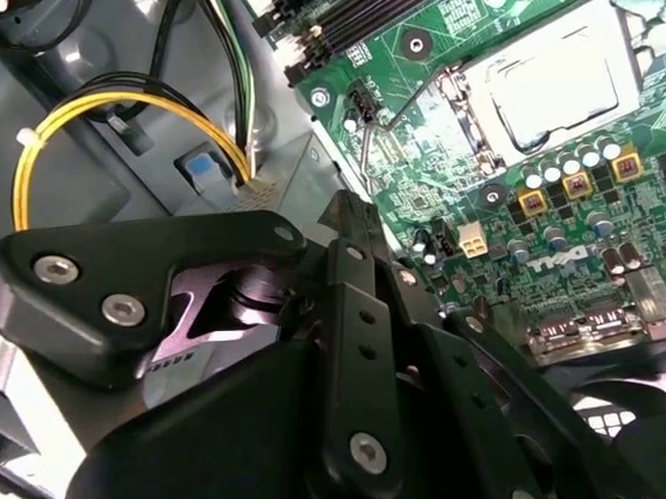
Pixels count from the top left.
[request] Which is closest to the camera between the surface at (337, 43) and the surface at (453, 239)?
[reply] the surface at (337, 43)
[request] Can you tell how far the surface at (256, 234) is from the camera?
[reply] 106 mm
[request] Find the distance between the surface at (501, 18) and the camera.
[reply] 173 mm
[request] What's the distance from my viewpoint to the surface at (595, 335)?
[reply] 249 mm
[request] How far is the surface at (478, 439) from me, looking through this camera?
[reply] 75 mm
[request] How far is the surface at (180, 449) from me, looking through this camera?
[reply] 60 mm
